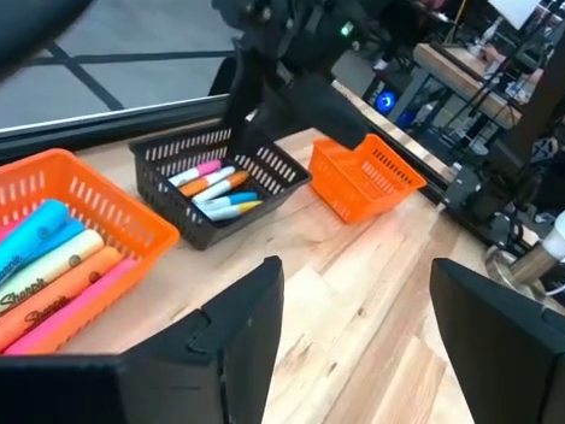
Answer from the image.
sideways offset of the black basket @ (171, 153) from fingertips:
Left by 15.9 cm
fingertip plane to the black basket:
27.3 cm
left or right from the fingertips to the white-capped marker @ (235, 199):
Left
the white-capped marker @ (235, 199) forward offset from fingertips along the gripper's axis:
28.6 cm
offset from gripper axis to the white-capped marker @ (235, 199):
Left by 10.4 cm and down by 7.1 cm
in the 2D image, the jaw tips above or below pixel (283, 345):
Above
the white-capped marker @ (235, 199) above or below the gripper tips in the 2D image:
Above
